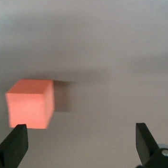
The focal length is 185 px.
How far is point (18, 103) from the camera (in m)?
0.274
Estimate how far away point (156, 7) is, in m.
0.300
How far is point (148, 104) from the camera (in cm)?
35.0
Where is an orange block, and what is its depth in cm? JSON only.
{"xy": [30, 104], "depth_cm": 27.4}
